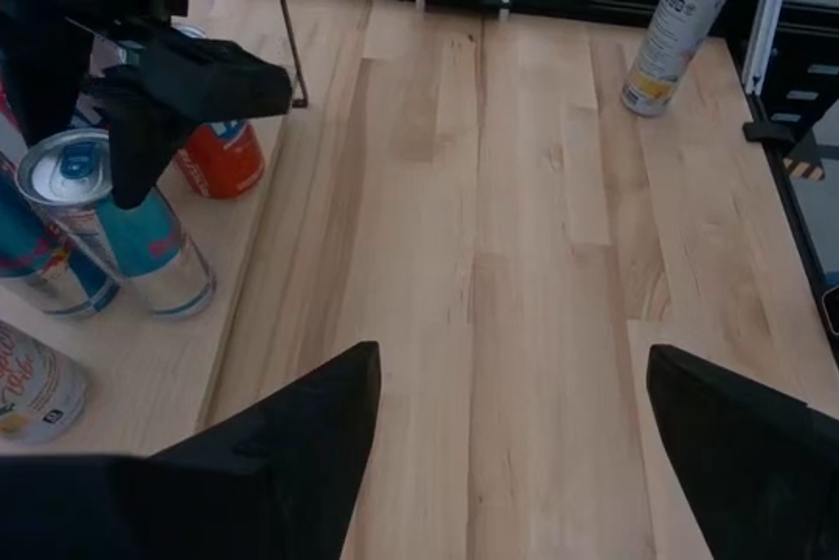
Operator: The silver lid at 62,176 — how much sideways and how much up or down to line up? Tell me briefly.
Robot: 0.229 m to the left and 0.020 m up.
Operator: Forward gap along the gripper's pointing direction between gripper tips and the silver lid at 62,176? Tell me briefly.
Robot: Something like 0.165 m.
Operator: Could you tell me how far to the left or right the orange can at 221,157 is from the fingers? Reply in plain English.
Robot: 0.212 m to the left to line up with the orange can at 221,157.
